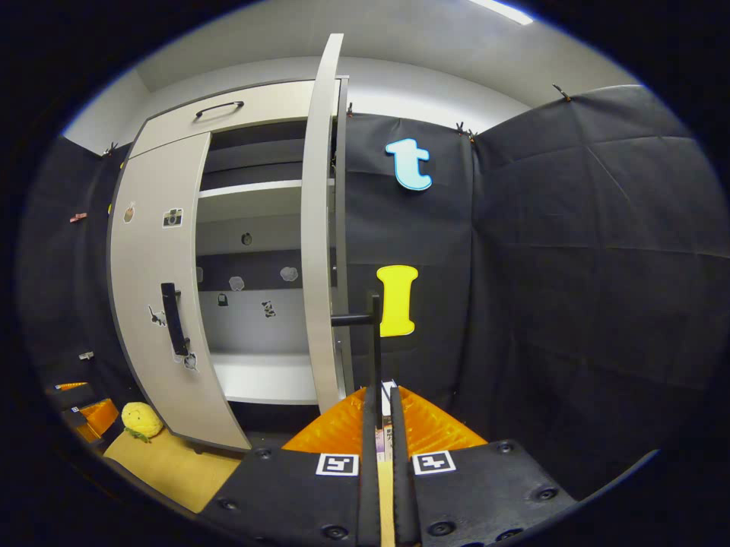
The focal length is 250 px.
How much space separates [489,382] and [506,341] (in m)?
0.243

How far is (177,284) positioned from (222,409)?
313 mm

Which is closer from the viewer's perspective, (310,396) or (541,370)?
(310,396)

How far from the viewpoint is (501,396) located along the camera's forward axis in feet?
2.497

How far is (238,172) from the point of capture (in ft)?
2.062

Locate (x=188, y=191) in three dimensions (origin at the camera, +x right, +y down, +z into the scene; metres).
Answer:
(-0.329, -0.173, 0.341)

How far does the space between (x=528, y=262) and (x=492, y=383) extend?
0.582 m

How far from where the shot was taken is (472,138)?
95.4cm

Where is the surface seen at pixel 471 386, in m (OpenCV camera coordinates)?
(0.492, 0.600, 0.952)

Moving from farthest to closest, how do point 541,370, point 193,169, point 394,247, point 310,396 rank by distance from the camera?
1. point 394,247
2. point 541,370
3. point 310,396
4. point 193,169

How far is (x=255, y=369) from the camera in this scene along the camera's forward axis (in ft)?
1.800

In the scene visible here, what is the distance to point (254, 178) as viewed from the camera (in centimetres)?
63.8

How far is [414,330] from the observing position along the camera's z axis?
3.255 feet

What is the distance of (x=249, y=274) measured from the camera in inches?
25.77

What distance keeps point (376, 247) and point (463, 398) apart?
3.033 ft

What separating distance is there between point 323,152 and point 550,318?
806 mm

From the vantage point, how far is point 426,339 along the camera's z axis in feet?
3.294

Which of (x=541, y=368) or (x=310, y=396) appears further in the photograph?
(x=541, y=368)

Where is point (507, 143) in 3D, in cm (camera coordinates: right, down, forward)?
(57.3, -61.4, 73.9)

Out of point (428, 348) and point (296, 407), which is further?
point (428, 348)

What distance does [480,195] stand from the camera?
36.62 inches

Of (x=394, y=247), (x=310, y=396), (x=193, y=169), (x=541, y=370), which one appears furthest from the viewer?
(x=394, y=247)

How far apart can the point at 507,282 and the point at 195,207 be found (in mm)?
966
